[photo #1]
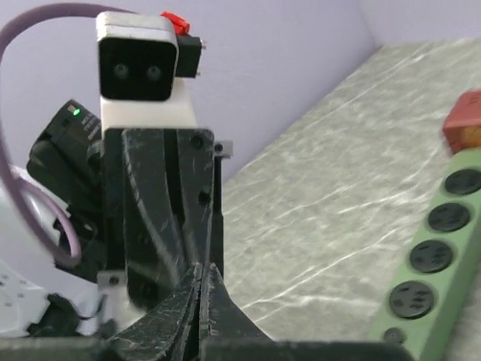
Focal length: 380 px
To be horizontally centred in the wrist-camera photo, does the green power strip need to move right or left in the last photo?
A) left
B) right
A)

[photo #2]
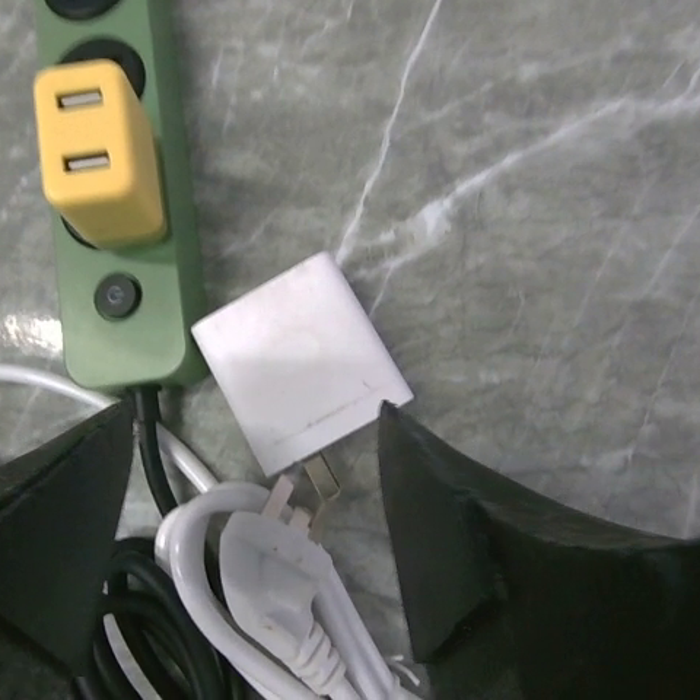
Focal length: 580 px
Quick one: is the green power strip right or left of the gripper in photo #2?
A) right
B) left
B)

